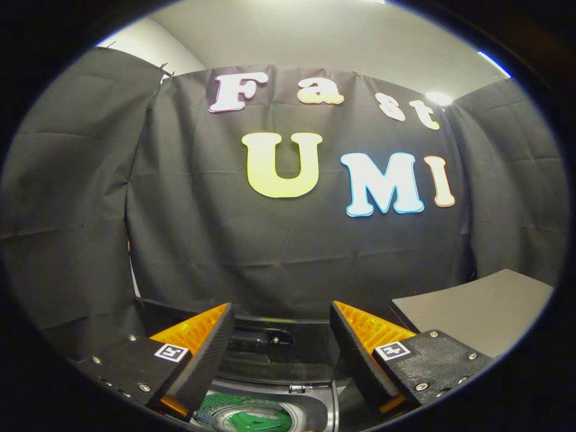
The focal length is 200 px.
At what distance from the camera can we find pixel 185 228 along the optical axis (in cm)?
63.6

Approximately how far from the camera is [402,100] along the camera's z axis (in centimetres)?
81.9

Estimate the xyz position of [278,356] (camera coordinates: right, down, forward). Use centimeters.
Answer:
(-1.4, 24.6, 22.6)

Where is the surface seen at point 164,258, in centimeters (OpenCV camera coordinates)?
(-44.3, 17.0, 59.2)

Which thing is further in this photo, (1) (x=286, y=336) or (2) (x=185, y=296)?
(2) (x=185, y=296)

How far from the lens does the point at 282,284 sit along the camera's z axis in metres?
0.69

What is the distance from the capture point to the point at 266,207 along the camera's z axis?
0.73m

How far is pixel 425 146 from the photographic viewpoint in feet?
2.54

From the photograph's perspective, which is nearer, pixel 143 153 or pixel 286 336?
pixel 286 336

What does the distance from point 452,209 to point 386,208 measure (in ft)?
1.37

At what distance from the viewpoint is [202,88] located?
0.71 meters

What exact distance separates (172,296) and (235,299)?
0.808 feet

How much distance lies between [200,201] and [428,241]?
3.205 ft

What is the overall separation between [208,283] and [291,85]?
3.640 feet

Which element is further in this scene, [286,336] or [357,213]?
[357,213]

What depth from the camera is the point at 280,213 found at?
2.392ft

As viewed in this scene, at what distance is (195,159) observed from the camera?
67.2cm
